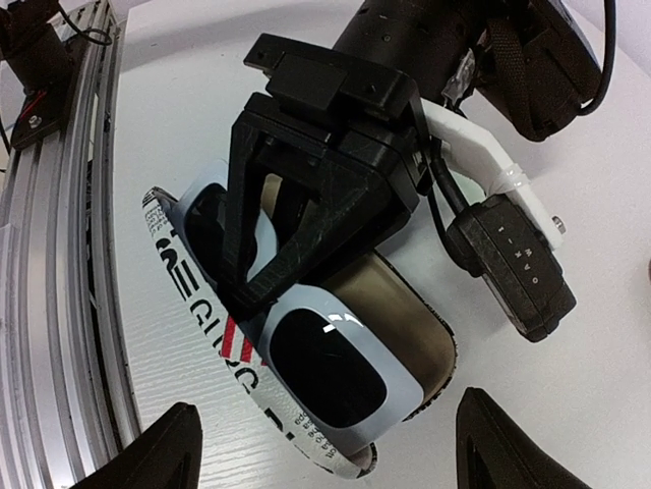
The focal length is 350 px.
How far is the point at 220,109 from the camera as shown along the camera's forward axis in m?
0.267

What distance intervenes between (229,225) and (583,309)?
0.223 metres

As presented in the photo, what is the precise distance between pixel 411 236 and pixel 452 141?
10.2cm

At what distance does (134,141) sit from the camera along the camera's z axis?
0.257 m

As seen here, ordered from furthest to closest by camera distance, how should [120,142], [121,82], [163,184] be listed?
[121,82] > [120,142] > [163,184]

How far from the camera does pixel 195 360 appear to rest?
18.1cm

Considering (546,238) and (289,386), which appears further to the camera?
(289,386)

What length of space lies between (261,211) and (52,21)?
0.555 metres

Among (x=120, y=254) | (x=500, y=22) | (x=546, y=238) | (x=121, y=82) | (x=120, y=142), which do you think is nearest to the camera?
(x=546, y=238)

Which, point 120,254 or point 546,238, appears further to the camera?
point 120,254

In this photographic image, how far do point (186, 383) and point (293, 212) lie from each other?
114mm

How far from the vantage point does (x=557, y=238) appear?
9.7 centimetres

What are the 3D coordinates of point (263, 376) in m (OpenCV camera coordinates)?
(-0.018, 0.044, 0.110)

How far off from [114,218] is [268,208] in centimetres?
14.6

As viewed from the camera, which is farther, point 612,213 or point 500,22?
point 612,213

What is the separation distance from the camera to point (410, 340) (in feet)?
0.470

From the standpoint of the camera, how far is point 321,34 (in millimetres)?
317

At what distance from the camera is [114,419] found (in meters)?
0.165

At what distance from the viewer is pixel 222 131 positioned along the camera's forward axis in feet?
0.837

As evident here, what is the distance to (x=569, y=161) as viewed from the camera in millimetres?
239

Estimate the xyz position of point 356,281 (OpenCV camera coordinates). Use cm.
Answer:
(1.7, 1.6, 15.5)

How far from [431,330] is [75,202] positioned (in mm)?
260

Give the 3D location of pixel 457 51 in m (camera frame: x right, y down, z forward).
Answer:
(0.059, -0.083, 0.126)
